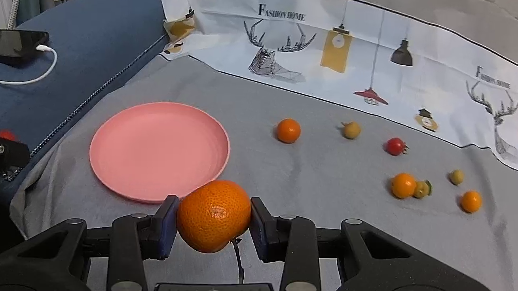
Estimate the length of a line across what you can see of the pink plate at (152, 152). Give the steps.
Physical span ≈ 19.9 cm
Edges: (92, 167), (227, 135)
Span in the image = √((227 - 92)² + (167 - 135)²) = 139 px
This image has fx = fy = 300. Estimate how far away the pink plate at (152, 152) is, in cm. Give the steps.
Depth = focal length × physical span / span in the image = 300 × 19.9 / 139 = 42.9 cm
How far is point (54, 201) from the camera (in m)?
0.337
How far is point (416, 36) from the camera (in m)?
0.568
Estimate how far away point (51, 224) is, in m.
0.314
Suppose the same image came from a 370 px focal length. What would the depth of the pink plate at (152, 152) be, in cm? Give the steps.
Depth = focal length × physical span / span in the image = 370 × 19.9 / 139 = 53.0 cm
